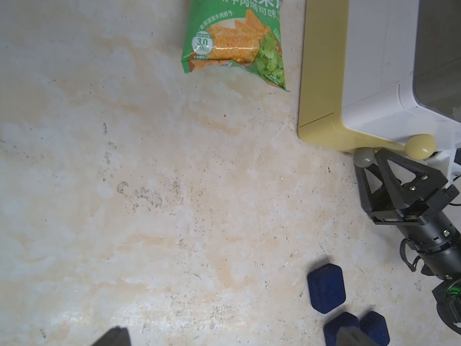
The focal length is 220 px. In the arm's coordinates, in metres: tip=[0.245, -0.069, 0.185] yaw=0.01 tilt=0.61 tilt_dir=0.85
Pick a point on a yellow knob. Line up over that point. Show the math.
Yellow knob: at (421, 143)
Where the gripper would land: (160, 250)
Error right in the image ≈ 0.272 m
Error up in the image ≈ 0.114 m
Image right, in the arm's axes = (cos(yaw), sin(yaw)) = (cos(0.01), sin(0.01)) = (1.000, 0.010)
Image up, in the arm's axes = (-sin(yaw), cos(yaw)) = (-0.010, 1.000)
Move = error right × image right + error up × image up = 0.272 × (1.000, 0.010) + 0.114 × (-0.010, 1.000) = (0.271, 0.117) m
New position = tip + move = (0.245, -0.069) + (0.271, 0.117) = (0.516, 0.048) m
Length of the move = √(0.271² + 0.117²) = 0.295 m
Already lined up (within 0.02 m)? 0.295 ≥ 0.02, so no
